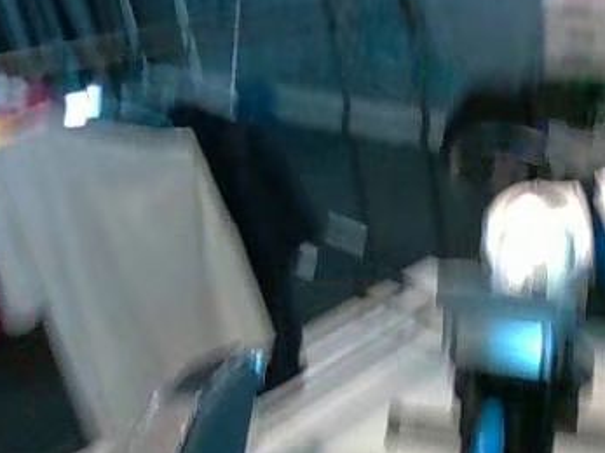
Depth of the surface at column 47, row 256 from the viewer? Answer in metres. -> Maybe 1.235 metres.
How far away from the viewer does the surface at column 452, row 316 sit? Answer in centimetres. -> Somewhere near 30.3 centimetres.
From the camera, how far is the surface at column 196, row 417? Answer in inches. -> 3.4 inches.
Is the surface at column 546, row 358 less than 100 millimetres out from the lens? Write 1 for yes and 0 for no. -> 0
